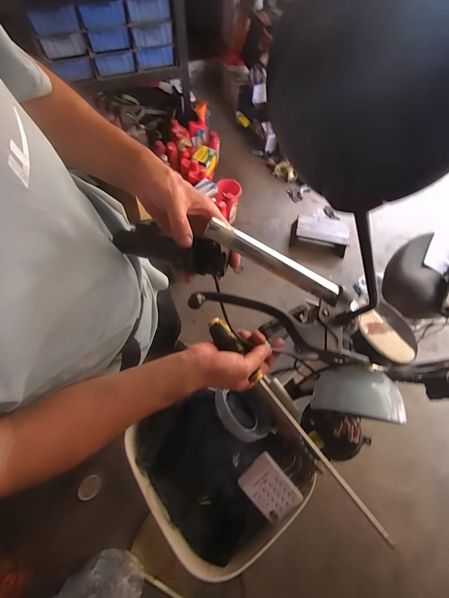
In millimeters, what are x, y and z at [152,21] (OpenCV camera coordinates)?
(-364, -1411, 1439)

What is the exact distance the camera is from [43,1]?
1267mm

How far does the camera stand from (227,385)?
37.9cm

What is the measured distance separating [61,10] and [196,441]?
1.897 m

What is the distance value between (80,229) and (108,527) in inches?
53.85

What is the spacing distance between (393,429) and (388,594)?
637mm

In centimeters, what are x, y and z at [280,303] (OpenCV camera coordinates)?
(30.9, 2.3, 156.6)

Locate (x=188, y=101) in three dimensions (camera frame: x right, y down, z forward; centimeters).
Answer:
(-25.5, -139.2, 199.7)

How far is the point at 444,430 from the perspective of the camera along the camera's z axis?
1.373m

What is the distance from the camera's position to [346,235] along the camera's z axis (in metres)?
1.650

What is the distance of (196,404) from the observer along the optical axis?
59.2 cm

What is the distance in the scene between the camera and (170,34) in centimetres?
150.8

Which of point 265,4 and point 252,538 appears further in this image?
point 265,4

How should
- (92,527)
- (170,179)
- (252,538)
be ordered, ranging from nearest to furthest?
1. (170,179)
2. (252,538)
3. (92,527)

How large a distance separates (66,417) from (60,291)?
0.154 metres

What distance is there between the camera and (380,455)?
130.6 centimetres

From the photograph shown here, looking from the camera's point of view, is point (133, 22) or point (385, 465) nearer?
point (385, 465)

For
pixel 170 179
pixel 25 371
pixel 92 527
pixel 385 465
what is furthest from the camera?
pixel 385 465

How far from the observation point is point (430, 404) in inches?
55.83

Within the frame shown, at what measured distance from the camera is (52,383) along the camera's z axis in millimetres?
363

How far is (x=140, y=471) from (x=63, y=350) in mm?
368

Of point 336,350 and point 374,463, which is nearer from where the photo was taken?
point 336,350

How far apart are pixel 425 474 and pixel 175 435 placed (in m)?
1.314
